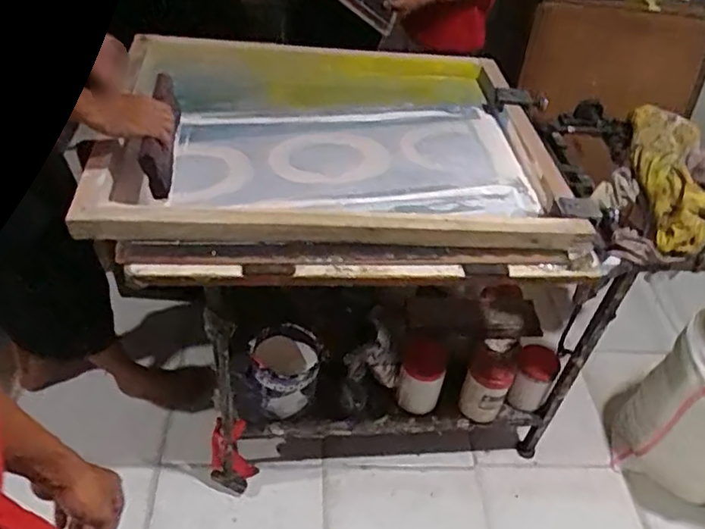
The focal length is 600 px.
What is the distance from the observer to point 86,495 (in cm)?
60.9

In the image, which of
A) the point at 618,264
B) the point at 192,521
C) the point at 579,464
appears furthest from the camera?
the point at 579,464

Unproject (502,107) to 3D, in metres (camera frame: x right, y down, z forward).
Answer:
(0.359, -0.376, 1.432)

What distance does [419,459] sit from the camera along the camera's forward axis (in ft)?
5.184

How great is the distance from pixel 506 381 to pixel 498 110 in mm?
646

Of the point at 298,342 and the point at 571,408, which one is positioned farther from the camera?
the point at 571,408

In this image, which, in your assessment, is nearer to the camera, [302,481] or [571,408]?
[302,481]

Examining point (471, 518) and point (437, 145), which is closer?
point (437, 145)

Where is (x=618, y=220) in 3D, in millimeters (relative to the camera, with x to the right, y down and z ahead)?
(520, -87, 1171)

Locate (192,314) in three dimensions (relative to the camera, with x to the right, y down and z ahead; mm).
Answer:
(-487, 153, 1820)

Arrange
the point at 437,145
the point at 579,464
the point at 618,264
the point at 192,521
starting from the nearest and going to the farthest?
the point at 618,264 → the point at 437,145 → the point at 192,521 → the point at 579,464

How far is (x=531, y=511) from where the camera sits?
5.032ft

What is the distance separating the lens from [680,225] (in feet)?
3.493

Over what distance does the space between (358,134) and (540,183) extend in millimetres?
395

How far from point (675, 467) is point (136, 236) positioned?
1.395 metres

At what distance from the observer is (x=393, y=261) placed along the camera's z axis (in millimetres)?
1008

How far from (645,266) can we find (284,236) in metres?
0.684

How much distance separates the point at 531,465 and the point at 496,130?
0.892 m

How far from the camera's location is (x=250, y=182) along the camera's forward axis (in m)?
1.180

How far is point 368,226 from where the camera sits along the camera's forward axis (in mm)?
1044

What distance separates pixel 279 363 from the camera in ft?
4.891

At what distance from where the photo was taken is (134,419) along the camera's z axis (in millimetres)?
1765

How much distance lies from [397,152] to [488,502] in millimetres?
933
